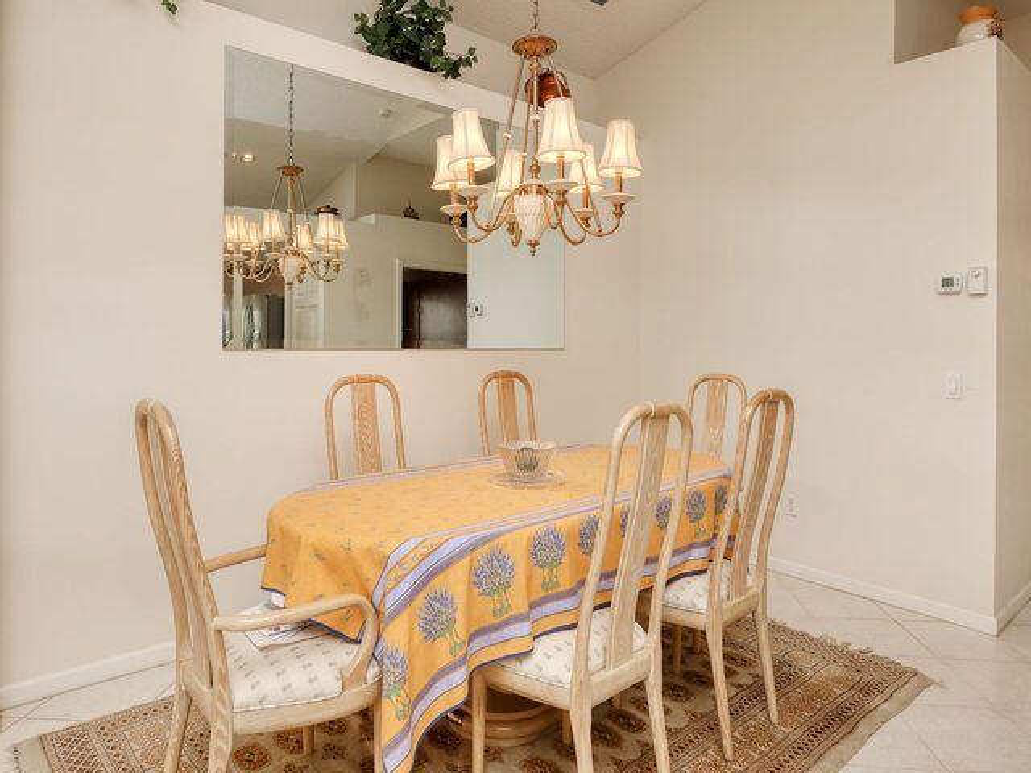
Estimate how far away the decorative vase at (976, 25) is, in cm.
309.2
